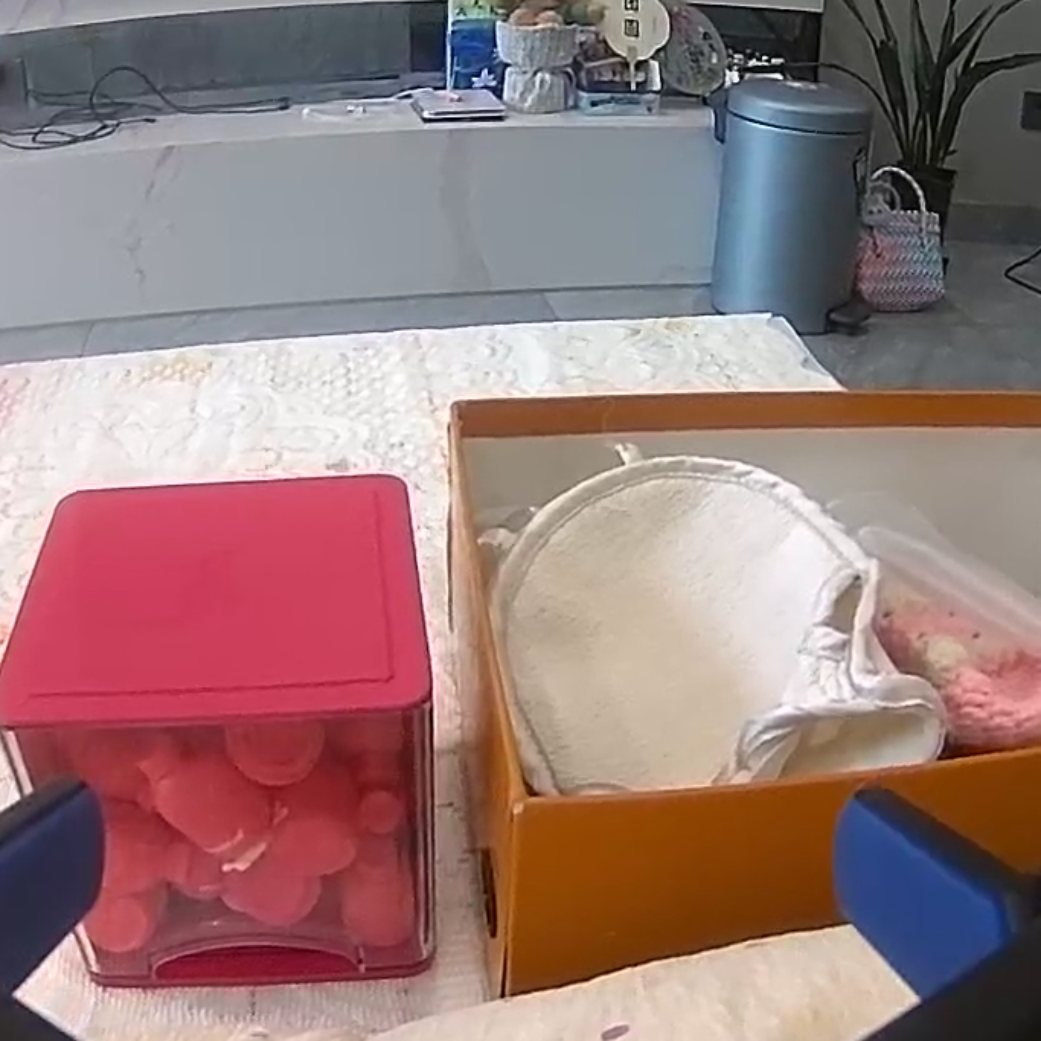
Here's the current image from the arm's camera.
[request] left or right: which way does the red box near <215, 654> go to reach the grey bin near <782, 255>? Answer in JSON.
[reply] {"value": "right"}
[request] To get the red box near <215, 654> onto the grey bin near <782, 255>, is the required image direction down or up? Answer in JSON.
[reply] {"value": "up"}
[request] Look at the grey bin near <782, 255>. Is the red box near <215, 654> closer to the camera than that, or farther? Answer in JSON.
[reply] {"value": "closer"}
